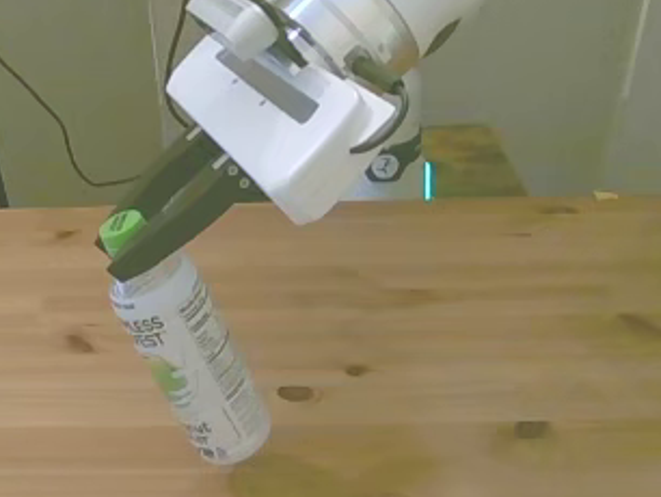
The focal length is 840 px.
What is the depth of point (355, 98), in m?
0.445
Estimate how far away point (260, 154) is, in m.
0.466
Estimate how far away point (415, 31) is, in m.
0.489
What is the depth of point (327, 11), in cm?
47.9
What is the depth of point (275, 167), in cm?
45.0
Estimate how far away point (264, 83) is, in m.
0.515
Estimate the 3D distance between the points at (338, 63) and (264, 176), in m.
0.085
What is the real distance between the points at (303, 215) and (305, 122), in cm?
5.3
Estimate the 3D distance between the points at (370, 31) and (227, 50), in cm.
12.4
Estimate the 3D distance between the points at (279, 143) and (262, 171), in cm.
1.9
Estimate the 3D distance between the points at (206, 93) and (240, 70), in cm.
2.7
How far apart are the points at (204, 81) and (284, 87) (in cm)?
8.1
